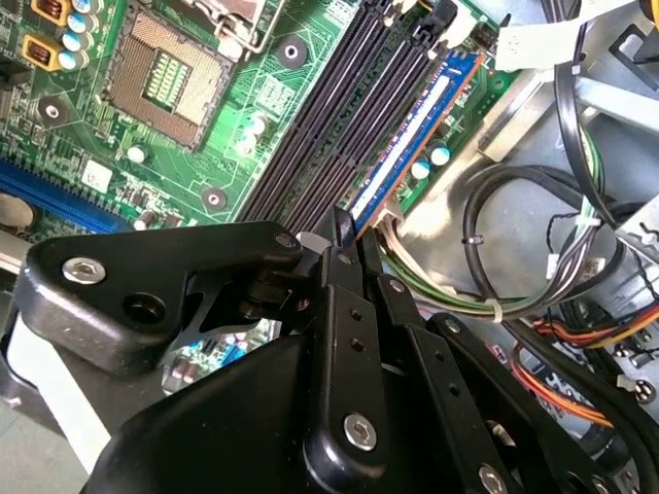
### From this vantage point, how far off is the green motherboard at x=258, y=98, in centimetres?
16.8 centimetres.

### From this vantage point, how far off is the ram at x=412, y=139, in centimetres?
14.8 centimetres.

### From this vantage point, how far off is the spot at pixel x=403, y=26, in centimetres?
14.9 centimetres.

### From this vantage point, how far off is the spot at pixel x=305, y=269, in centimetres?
11.7 centimetres.

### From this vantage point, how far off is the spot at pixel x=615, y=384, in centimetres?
19.3 centimetres.

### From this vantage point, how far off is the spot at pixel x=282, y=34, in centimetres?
15.6 centimetres.

